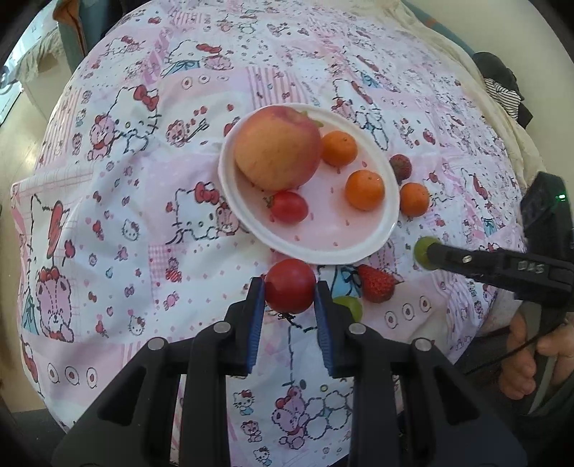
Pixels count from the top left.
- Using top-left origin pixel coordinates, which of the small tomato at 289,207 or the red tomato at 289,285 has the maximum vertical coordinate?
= the red tomato
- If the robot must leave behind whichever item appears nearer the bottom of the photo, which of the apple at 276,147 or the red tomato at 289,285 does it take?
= the apple
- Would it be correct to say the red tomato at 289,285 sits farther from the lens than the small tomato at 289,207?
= no
